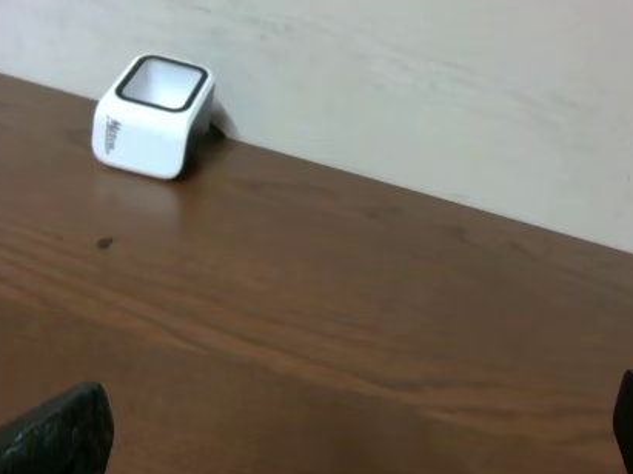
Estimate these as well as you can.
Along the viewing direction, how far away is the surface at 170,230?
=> ~0.431 m.
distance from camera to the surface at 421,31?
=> ~0.534 m.
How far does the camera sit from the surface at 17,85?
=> ~0.618 m.
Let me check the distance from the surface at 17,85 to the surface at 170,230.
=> ~0.345 m.
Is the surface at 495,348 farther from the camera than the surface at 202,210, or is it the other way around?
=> The surface at 202,210.
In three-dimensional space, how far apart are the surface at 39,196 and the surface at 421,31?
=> ~0.405 m.
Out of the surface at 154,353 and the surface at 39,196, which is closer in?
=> The surface at 154,353.
